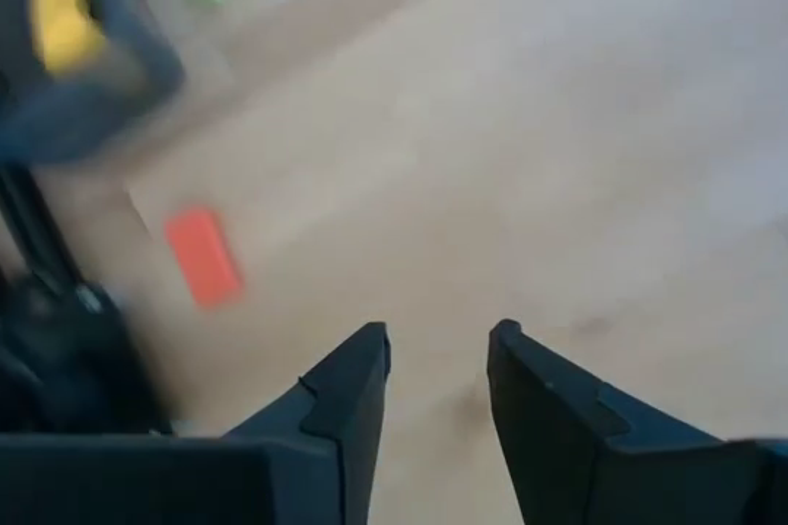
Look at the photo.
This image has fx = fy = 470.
How wide should I open the fingers to get around the red block? Report lengths in cm. A rough figure will do.
3 cm
I'm curious how long the red block is. Report lengths in cm. A rough figure will do.
7 cm
